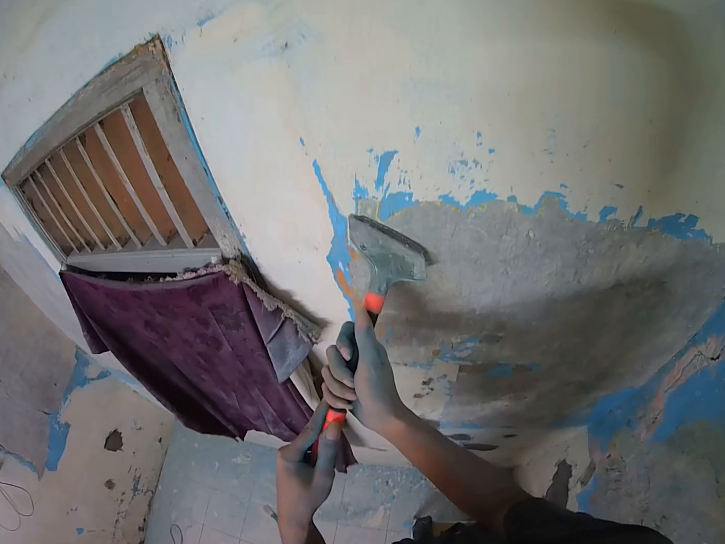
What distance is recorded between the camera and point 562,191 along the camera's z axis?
27.1cm

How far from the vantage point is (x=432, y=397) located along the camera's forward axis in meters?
0.698

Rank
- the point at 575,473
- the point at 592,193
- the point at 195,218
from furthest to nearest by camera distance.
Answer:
the point at 575,473 → the point at 195,218 → the point at 592,193

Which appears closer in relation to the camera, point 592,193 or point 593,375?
point 592,193

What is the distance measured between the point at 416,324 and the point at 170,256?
1.371ft

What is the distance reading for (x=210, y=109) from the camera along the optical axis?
25.7 cm

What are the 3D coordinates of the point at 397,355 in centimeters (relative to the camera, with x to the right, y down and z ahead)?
(6.3, 15.0, 55.9)

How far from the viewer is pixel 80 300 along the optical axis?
2.023ft

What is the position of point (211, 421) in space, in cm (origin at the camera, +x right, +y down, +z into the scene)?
(-61.6, 60.6, 108.7)

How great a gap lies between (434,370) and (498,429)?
52.7cm

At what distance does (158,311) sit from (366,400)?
51.1 centimetres

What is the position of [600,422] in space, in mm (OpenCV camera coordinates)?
(802, 485, 741)

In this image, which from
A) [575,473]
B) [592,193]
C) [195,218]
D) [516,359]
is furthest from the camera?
[575,473]

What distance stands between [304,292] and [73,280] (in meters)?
0.704

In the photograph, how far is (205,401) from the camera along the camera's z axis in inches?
41.34

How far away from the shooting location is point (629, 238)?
28.7 centimetres

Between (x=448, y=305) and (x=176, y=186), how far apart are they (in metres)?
0.419

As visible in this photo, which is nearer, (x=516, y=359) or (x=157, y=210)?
(x=157, y=210)

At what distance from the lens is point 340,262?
1.265 ft

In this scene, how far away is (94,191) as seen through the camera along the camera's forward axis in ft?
1.311

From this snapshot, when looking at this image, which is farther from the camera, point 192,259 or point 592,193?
point 192,259

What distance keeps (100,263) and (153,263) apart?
210 mm

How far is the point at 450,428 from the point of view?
0.872 meters
